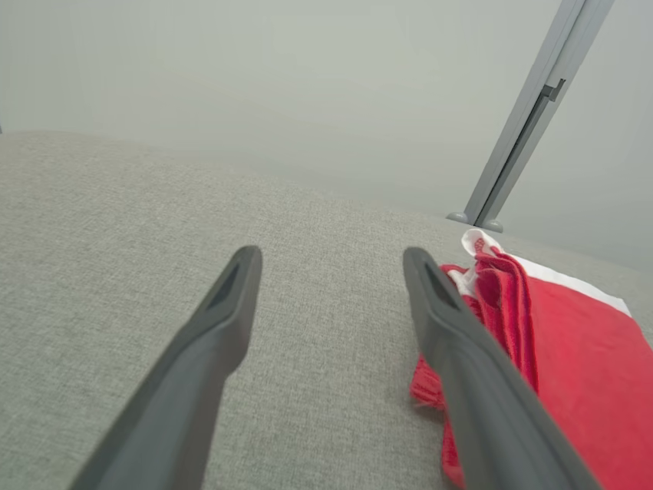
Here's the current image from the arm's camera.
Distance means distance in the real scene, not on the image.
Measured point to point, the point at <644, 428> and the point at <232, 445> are 185 mm apart.
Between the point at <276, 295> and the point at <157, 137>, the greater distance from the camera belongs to the point at <157, 137>.
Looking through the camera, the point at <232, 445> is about 172 mm away.
